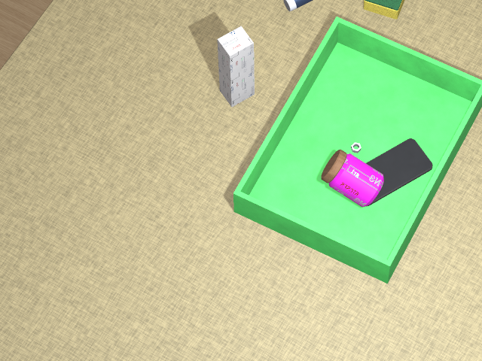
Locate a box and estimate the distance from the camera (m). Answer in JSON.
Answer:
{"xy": [236, 66], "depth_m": 3.461}

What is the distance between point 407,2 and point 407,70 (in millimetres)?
153

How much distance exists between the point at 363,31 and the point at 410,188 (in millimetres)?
299

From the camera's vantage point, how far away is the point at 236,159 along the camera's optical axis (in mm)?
3536

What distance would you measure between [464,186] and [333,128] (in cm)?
25.7

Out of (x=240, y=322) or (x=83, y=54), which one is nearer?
(x=240, y=322)

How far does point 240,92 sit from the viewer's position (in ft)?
11.663

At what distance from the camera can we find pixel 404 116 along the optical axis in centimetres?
356.6

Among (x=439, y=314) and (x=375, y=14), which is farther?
(x=375, y=14)

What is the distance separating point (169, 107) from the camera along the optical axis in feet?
11.759

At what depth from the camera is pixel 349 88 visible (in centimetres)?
359.4

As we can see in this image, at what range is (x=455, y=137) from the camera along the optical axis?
3.466 metres

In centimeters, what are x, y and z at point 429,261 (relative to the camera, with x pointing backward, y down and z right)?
(-344.3, 14.1, 32.8)

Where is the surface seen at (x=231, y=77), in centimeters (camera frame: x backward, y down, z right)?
(-348.6, -18.1, -1.7)

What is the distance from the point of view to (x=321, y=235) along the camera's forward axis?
338.9 centimetres

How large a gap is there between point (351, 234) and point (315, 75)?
313 mm

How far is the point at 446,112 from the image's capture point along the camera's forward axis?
3.569m

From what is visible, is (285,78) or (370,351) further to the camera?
(285,78)
